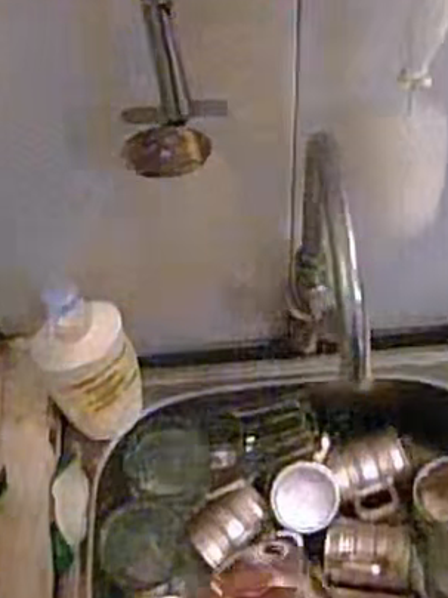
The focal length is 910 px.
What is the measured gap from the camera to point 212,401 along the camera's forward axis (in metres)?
0.943

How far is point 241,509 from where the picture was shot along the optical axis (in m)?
0.956

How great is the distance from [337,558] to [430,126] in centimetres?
49.6

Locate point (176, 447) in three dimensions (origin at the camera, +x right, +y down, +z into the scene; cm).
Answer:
(-4.9, 15.5, 96.6)

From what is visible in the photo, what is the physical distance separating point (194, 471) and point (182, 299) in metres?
0.224

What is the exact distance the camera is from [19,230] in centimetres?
75.7

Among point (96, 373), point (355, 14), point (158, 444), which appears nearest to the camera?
point (355, 14)

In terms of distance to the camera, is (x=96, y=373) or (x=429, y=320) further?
(x=429, y=320)

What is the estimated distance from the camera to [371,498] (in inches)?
37.61

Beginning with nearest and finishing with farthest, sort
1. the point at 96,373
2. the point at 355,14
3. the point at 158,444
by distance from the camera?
the point at 355,14 < the point at 96,373 < the point at 158,444

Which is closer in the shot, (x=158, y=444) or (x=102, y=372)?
(x=102, y=372)

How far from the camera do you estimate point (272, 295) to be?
2.805 ft

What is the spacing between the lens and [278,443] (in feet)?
3.103

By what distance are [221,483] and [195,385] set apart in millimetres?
122

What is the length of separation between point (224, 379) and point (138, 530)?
172 mm

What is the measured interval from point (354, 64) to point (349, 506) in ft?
1.640

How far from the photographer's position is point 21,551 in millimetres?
835

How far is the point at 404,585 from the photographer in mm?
934

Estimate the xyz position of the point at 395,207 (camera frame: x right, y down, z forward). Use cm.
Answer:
(12.7, -6.8, 67.0)

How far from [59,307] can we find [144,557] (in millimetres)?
325

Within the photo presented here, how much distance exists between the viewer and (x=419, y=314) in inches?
38.02

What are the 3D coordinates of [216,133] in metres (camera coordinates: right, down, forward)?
(-0.006, -0.141, 0.769)

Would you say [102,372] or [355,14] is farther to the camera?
[102,372]
